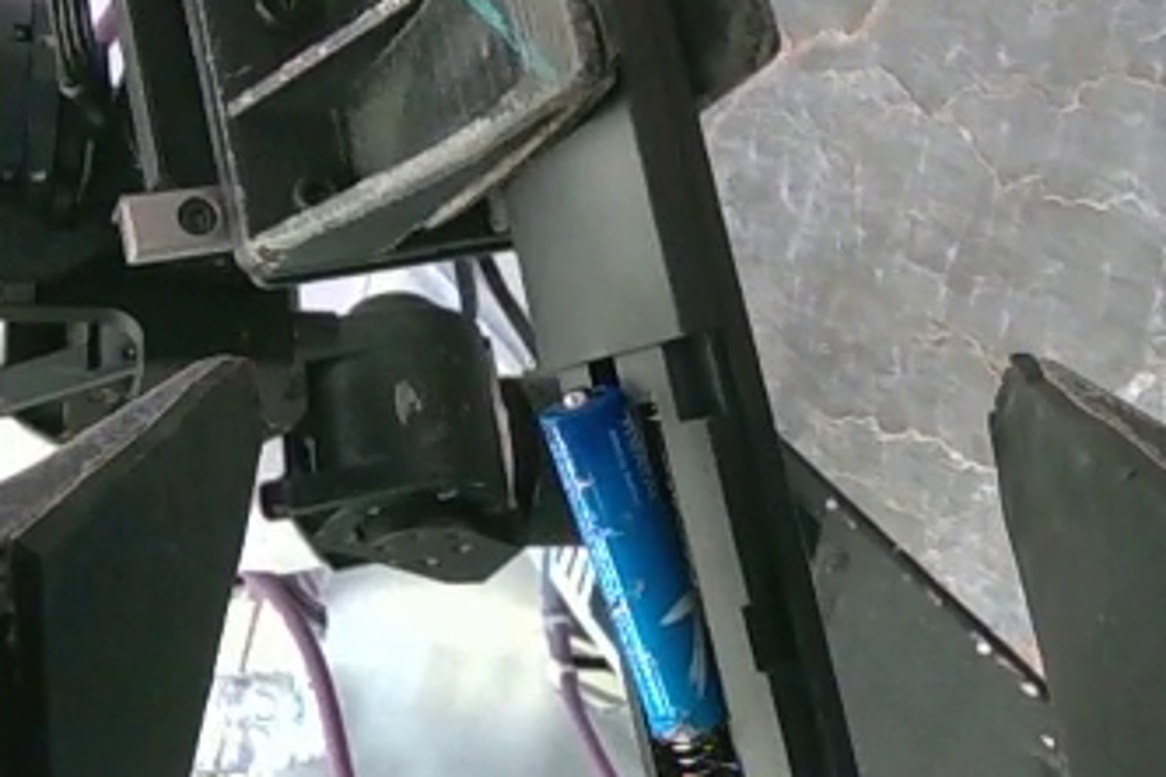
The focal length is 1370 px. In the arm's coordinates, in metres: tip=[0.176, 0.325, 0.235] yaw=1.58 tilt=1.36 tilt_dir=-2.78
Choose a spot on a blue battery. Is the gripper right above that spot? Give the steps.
Blue battery: at (639, 554)
Spot straight below the gripper: (685, 396)
Gap right in the picture ~ -0.013 m
Gap up in the picture ~ -0.017 m
Picture right, in the arm's axes = (cos(yaw), sin(yaw)) = (cos(1.58), sin(1.58)) = (-0.009, 1.000)
Picture up, in the arm's axes = (-sin(yaw), cos(yaw)) = (-1.000, -0.009)
Move = gap right * picture right + gap up * picture up = -0.013 * (-0.009, 1.000) + (-0.017) * (-1.000, -0.009) = (0.017, -0.013) m
New position = tip + move = (0.176, 0.325) + (0.017, -0.013) = (0.193, 0.312) m
Length of the move = sqrt(0.017**2 + (-0.013)**2) = 0.021 m
Lined up (within 0.02 m)? 0.021 >= 0.02, so no
